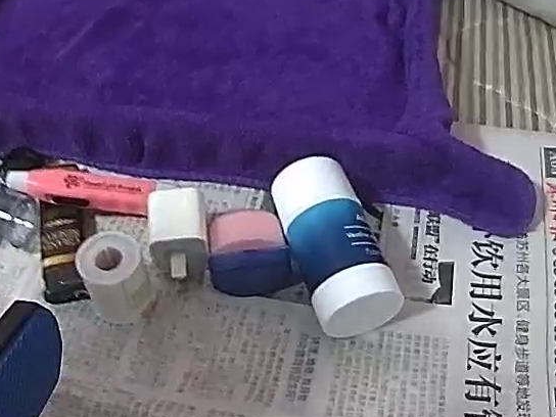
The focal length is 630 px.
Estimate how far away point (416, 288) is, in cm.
27.7
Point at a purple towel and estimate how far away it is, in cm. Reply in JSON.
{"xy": [183, 48], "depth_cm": 38.2}
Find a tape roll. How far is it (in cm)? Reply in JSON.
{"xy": [114, 274], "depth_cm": 24.2}
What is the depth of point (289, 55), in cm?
38.0
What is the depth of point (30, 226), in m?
0.29
